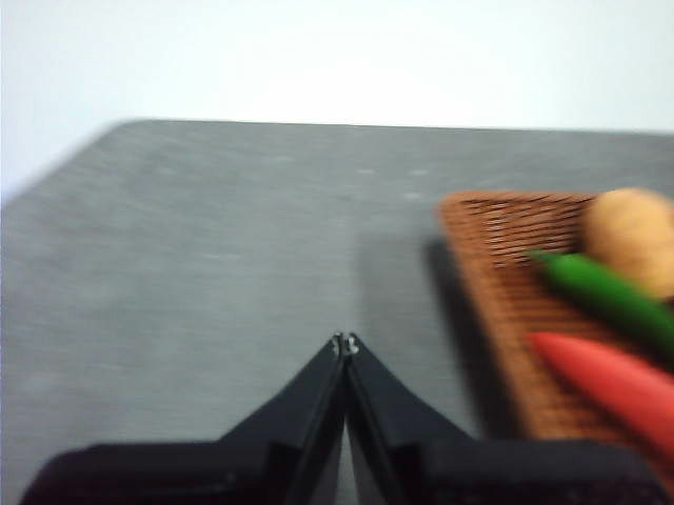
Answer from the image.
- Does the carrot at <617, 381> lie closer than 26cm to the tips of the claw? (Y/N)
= Y.
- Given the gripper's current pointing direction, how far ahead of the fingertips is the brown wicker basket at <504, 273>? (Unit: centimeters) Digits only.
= 25.0
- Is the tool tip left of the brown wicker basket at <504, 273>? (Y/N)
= Y.
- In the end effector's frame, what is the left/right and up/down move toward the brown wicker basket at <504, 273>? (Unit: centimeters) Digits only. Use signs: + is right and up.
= 12.7, -7.9
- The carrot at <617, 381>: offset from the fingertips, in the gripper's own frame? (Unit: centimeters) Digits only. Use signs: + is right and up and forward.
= 14.5, -8.4, 11.2
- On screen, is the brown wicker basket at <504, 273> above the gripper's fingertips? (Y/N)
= Y.
